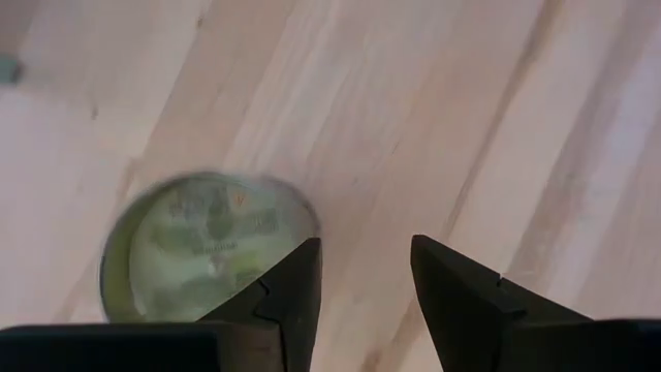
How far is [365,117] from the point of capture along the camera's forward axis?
217 millimetres

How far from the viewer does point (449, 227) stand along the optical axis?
21.9 cm

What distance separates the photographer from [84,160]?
0.213 metres

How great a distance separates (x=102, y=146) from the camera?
21.3 centimetres

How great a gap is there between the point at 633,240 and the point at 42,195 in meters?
0.390

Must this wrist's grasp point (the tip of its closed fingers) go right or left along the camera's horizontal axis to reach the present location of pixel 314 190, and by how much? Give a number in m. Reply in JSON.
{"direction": "left", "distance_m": 0.022}

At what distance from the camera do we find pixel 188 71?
0.702ft

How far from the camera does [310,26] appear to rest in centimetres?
21.6

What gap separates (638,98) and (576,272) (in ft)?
0.406

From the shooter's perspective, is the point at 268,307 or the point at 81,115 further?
the point at 81,115

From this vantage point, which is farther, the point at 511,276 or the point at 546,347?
the point at 511,276

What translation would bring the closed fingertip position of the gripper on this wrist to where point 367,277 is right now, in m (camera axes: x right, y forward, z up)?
(0.012, 0.109, -0.038)

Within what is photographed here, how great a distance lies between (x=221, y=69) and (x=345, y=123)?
3.43 inches

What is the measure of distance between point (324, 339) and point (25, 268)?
0.198 meters

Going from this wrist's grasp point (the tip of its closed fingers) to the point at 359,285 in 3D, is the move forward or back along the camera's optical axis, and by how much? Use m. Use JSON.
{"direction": "forward", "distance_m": 0.109}

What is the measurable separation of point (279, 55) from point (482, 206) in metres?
0.165

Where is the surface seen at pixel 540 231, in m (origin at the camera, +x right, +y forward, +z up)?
(0.138, 0.221, -0.028)

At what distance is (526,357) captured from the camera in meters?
0.052

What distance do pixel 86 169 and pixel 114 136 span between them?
28mm

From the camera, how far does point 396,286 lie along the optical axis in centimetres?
21.9

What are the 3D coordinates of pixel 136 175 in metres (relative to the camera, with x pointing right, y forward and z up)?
(-0.127, 0.214, 0.009)

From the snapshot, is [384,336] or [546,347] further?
[384,336]

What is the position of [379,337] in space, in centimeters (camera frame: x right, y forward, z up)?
(3.0, 21.9, -9.7)

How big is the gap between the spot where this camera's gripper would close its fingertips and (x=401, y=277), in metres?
0.121

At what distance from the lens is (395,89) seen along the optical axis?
21.8 cm
